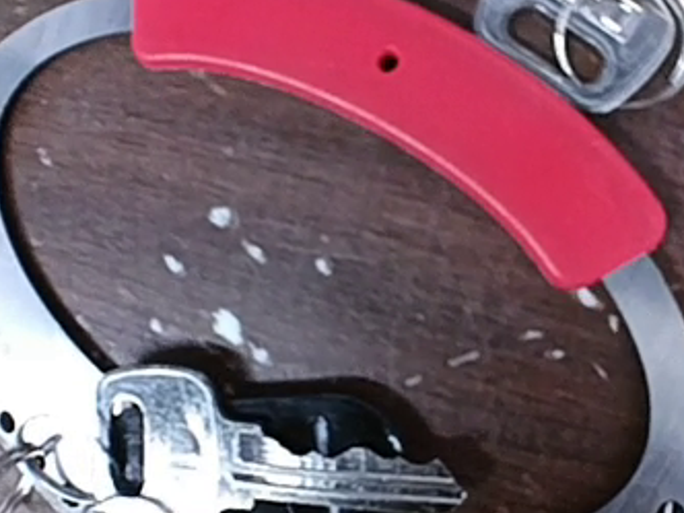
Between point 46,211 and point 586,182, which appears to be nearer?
point 586,182

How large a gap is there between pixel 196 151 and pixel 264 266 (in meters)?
0.02

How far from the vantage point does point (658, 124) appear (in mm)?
85

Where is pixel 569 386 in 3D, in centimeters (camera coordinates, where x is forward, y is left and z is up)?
(8.8, -3.0, -1.7)

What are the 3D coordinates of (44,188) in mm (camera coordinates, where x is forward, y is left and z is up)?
(105, 48, 11)

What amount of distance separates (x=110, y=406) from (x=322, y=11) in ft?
0.21

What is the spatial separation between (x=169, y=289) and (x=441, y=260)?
39 mm

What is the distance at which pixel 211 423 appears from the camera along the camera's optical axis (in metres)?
0.09

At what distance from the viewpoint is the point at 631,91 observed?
0.279ft

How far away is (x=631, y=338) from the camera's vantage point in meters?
0.09

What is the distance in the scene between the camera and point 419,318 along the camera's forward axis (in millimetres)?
92

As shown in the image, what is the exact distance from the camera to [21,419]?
0.347 feet

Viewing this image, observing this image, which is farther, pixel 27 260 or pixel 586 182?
pixel 27 260

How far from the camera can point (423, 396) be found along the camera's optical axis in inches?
3.63

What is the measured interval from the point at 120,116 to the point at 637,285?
0.255 feet

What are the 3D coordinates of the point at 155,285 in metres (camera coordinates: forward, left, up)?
(0.100, 0.027, -0.004)

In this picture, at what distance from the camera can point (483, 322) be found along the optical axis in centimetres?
9.0

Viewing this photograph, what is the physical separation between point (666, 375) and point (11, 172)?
10.4 cm

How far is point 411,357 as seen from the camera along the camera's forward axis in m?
0.09
